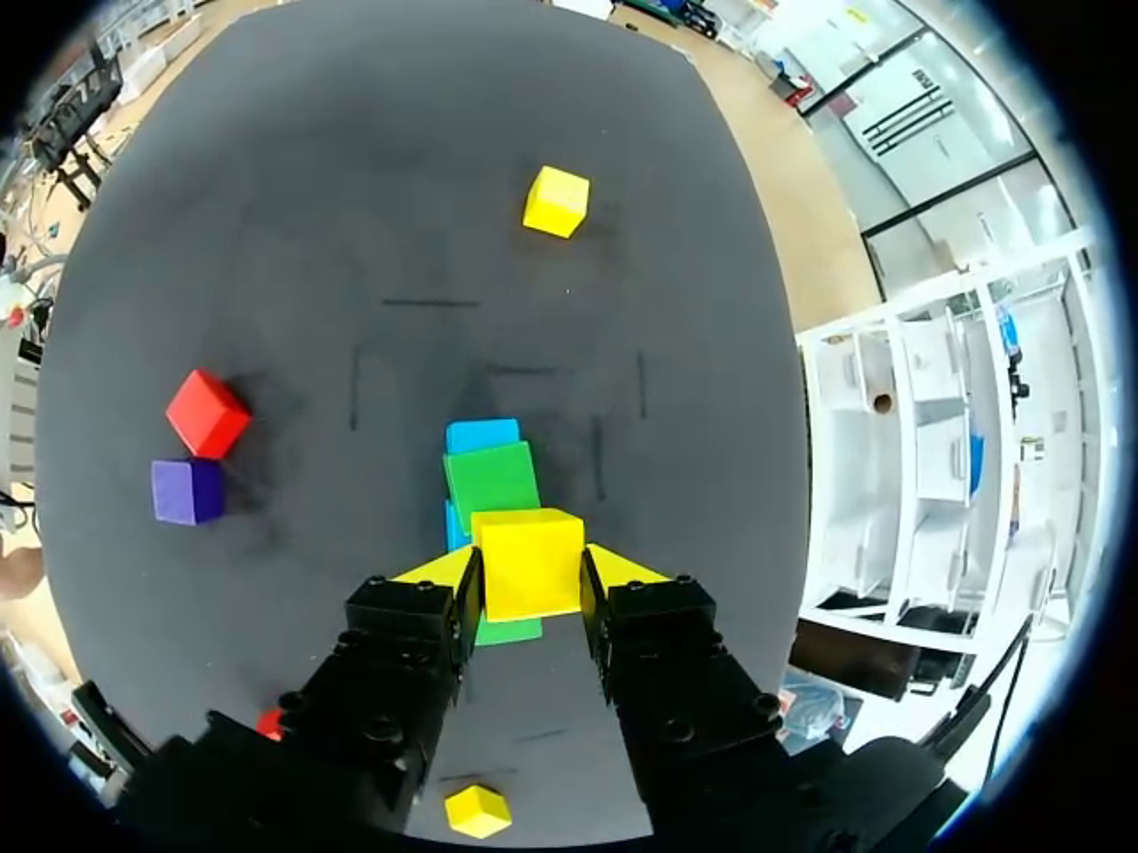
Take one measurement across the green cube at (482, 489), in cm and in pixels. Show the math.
Physical size: about 3.0 cm
Edge pixels: (452, 495), (534, 480)
Size in the image = sqrt((534 - 452)^2 + (495 - 480)^2) = 83 px
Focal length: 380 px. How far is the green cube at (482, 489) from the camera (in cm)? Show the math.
Depth = focal length * physical size / size in the image = 380 * 3.0 / 83 = 13.7 cm
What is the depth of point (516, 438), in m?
0.16
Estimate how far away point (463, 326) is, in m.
0.19
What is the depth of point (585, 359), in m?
0.21
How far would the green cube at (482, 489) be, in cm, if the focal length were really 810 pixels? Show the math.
Depth = focal length * physical size / size in the image = 810 * 3.0 / 83 = 29.3 cm
